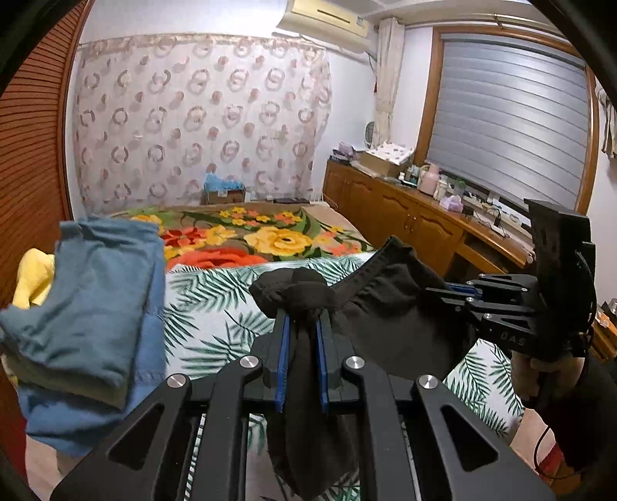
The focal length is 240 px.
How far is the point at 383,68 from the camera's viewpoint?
1.496 metres

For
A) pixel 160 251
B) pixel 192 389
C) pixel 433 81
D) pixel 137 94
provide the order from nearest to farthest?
pixel 192 389, pixel 160 251, pixel 137 94, pixel 433 81

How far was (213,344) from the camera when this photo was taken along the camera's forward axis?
256mm

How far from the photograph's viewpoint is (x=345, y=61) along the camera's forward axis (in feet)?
5.123

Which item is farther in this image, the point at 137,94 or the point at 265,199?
the point at 265,199

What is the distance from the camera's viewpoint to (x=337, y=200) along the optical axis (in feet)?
6.653

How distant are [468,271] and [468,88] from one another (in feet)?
4.496

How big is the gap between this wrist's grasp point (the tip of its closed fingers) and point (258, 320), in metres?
0.187

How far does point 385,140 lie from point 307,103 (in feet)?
2.441

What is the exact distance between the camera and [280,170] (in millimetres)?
1940

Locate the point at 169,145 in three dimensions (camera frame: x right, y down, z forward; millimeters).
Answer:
(-1007, -874, 1465)

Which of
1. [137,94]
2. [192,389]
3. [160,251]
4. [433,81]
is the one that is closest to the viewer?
[192,389]

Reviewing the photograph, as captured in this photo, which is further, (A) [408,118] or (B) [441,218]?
(A) [408,118]

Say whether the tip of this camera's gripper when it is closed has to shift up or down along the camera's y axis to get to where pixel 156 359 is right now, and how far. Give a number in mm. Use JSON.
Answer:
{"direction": "down", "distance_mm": 50}

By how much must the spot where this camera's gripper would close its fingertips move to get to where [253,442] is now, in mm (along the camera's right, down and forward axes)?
(-44, 131, 37)

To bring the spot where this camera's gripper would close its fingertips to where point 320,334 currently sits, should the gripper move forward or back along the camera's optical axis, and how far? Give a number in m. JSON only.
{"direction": "back", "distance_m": 0.035}

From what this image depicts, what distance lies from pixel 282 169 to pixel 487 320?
2.006m

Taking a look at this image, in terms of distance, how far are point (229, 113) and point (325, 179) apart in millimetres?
1056

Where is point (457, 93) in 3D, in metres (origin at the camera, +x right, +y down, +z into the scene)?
(1.180, -1.265, 1.188)

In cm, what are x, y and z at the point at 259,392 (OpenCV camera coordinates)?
(-1.3, 4.2, 6.6)

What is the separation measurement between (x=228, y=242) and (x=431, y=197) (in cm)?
137.3

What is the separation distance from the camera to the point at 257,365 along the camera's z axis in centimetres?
7.4

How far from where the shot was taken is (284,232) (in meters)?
1.095

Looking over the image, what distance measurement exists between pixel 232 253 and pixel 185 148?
1257 millimetres

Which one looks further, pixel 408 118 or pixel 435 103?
pixel 408 118

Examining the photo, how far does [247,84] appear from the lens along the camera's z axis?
4.776 ft

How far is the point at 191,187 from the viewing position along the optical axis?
171.7cm
